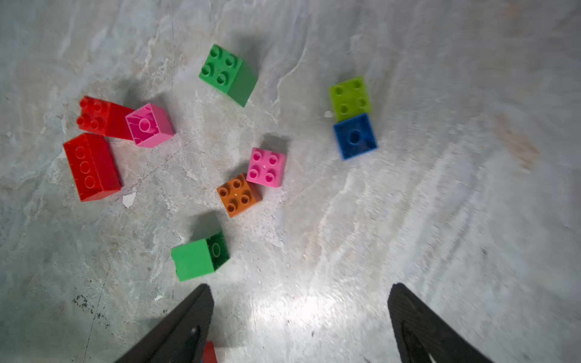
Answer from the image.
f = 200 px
Check whether the width of the pink four-stud brick near column 267, row 167 is under 2 cm. (yes/no) -> No.
I want to know how far the pink four-stud brick near column 267, row 167 is from the camera. -> 20.0 cm.
Estimate the real-world distance between the blue square brick near column 355, row 137 and the orange four-stud brick near column 237, row 194. -> 12.5 cm.
Using depth, how far is the lime square brick near column 350, row 96 from the pink four-stud brick near column 267, row 167? -> 9.9 cm.
